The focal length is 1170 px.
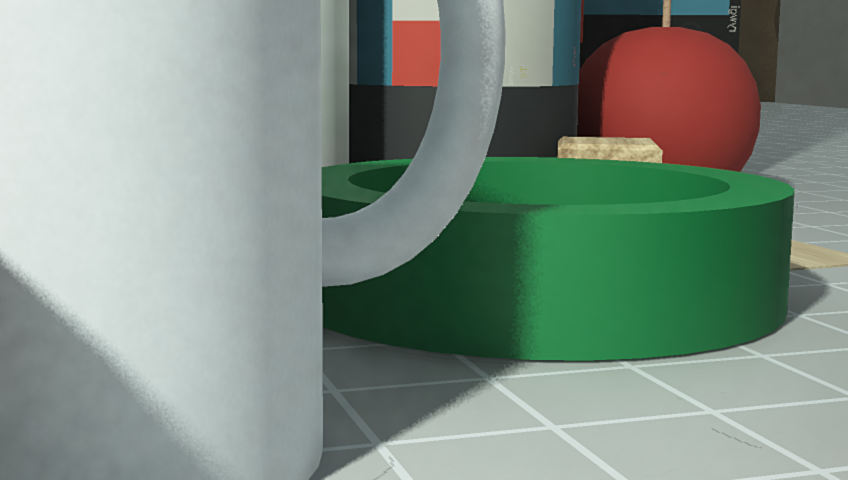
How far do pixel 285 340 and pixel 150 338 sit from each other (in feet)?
0.06

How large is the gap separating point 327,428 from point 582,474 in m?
0.04

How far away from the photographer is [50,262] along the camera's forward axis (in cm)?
10.8

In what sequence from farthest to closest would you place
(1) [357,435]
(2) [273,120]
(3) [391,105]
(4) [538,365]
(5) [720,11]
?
(5) [720,11], (3) [391,105], (4) [538,365], (1) [357,435], (2) [273,120]

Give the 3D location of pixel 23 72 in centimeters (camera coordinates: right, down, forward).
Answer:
(-3.6, -1.5, 10.5)

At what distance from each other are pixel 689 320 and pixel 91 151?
11.6 centimetres

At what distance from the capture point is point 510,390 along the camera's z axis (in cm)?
17.5

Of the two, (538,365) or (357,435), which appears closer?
(357,435)

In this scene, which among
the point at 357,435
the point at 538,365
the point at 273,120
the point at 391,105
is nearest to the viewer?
the point at 273,120

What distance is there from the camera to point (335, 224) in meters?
0.16

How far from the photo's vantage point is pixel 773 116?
0.91m

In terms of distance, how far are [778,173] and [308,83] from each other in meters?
0.39

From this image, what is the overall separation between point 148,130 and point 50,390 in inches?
1.04

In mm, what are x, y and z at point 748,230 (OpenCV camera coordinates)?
(55, -2, 199)

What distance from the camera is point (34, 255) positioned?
10.8cm

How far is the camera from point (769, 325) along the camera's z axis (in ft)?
0.69

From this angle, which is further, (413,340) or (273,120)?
(413,340)

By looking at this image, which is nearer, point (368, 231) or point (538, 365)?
point (368, 231)

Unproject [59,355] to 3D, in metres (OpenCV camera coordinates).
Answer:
(-0.034, 0.011, 0.110)

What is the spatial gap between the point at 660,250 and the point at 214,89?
9.6 cm

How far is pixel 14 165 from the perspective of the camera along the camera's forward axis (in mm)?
106

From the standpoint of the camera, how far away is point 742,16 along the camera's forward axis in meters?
1.15

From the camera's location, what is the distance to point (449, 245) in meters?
0.19
